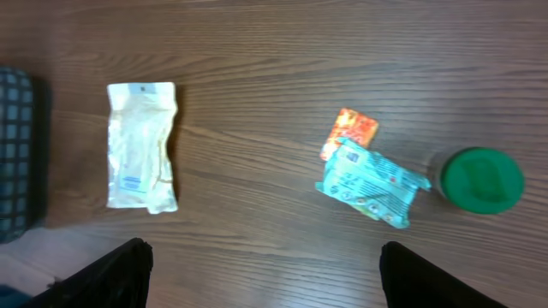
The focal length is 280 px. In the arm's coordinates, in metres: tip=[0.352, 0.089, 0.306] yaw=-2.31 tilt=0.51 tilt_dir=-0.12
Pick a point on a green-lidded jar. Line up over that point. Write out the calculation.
Green-lidded jar: pixel (478, 176)
Going straight down, the gripper lands at: (338, 176)
Gap right in the image ≈ 0.139 m
Gap up in the image ≈ 0.008 m
Image right, in the arm's axes = (cos(yaw), sin(yaw)) = (cos(-2.31), sin(-2.31)) = (-0.674, -0.739)
Image up, in the arm's axes = (-sin(yaw), cos(yaw)) = (0.739, -0.674)
Move = gap right × image right + gap up × image up = 0.139 × (-0.674, -0.739) + 0.008 × (0.739, -0.674) = (-0.088, -0.108) m
Target = tip + move = (0.352, 0.089) + (-0.088, -0.108) = (0.264, -0.019) m
Length of the move = √((-0.088)² + (-0.108)²) = 0.139 m
Lined up already (within 0.02 m)? 0.139 ≥ 0.02, so no
